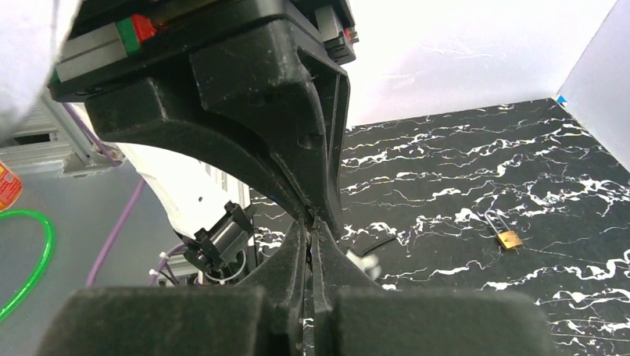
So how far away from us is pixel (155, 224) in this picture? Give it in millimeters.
569 mm
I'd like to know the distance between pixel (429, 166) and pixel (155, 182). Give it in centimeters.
48.5 cm
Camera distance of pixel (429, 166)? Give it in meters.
0.646 m
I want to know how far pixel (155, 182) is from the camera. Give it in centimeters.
34.9 cm
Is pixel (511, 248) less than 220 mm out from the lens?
No
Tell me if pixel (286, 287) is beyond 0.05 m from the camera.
Yes
